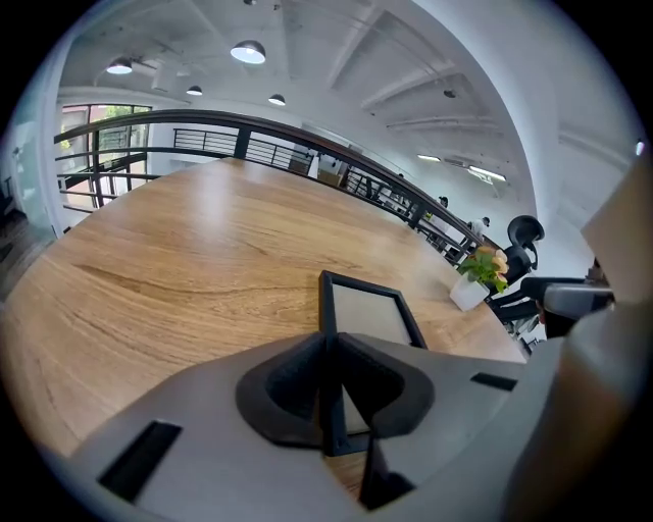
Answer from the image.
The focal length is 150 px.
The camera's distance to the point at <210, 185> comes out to 265mm.
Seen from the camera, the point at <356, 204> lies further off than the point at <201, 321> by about 556mm.
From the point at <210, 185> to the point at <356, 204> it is 541mm.
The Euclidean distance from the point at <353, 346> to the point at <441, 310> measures 237mm.
